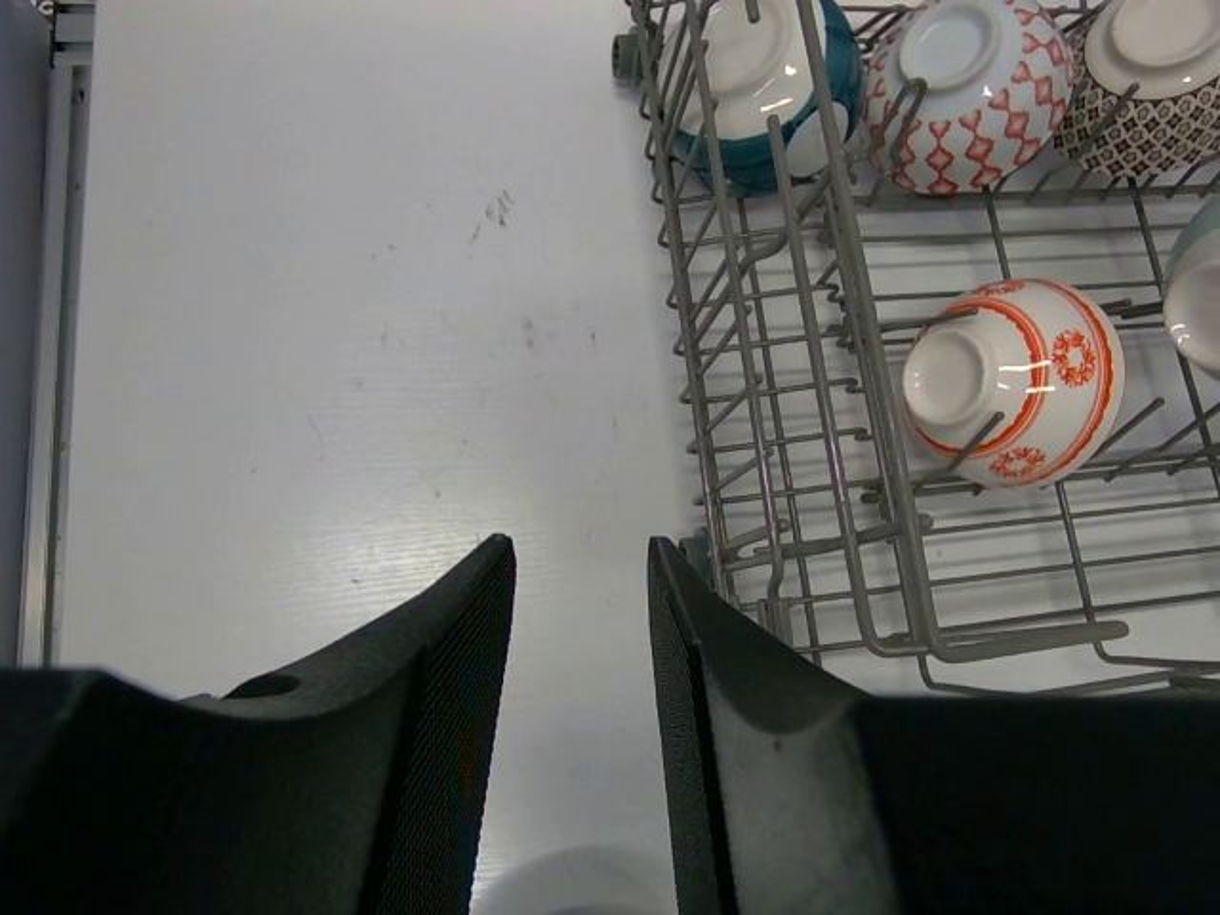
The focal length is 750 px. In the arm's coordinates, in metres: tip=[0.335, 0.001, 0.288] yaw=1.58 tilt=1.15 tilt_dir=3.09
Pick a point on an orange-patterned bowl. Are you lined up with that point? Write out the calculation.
Orange-patterned bowl: at (1032, 353)
Spot straight below the gripper: (534, 625)
Error right in the picture ~ 0.227 m
Error up in the picture ~ 0.124 m
Picture right, in the arm's axes = (cos(yaw), sin(yaw)) = (cos(1.58), sin(1.58)) = (-0.009, 1.000)
Picture up, in the arm's axes = (-sin(yaw), cos(yaw)) = (-1.000, -0.009)
Move = error right * picture right + error up * picture up = 0.227 * (-0.009, 1.000) + 0.124 * (-1.000, -0.009) = (-0.126, 0.226) m
New position = tip + move = (0.335, 0.001) + (-0.126, 0.226) = (0.209, 0.227) m
Length of the move = sqrt((-0.126)**2 + 0.226**2) = 0.259 m
Lined up (within 0.02 m)? 0.259 >= 0.02, so no
